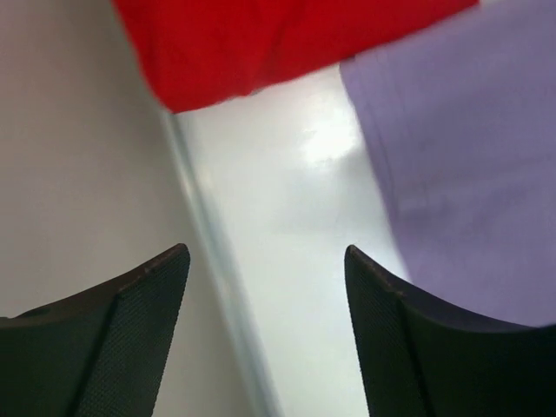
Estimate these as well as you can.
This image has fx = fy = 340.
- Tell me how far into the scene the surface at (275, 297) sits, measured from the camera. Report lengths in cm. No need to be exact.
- ~33 cm
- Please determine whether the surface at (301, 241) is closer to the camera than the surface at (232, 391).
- Yep
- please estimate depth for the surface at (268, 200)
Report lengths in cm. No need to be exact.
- ~31 cm
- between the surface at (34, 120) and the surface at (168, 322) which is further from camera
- The surface at (34, 120)
